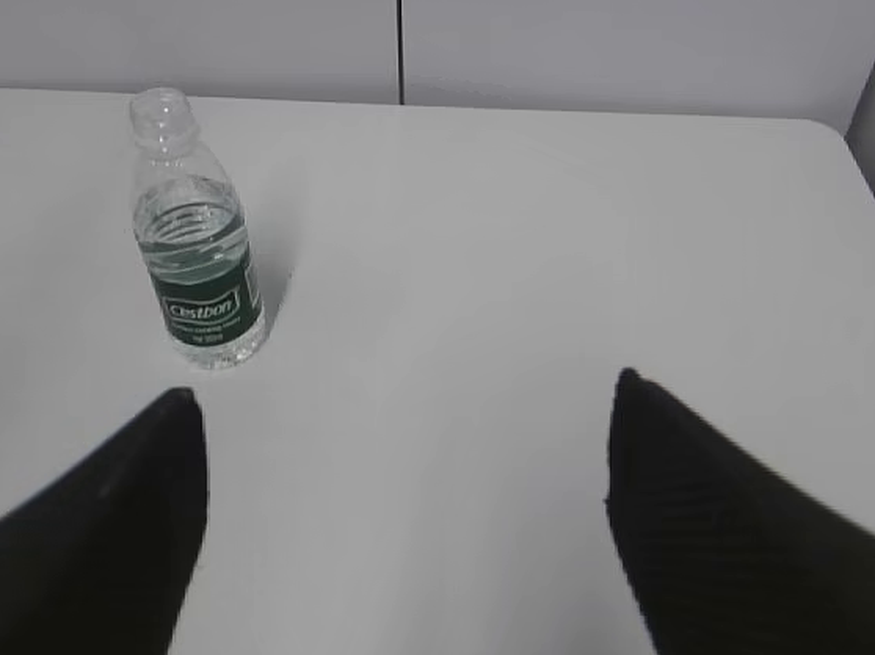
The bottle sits 414 millimetres from the camera.
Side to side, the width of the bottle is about 58 millimetres.
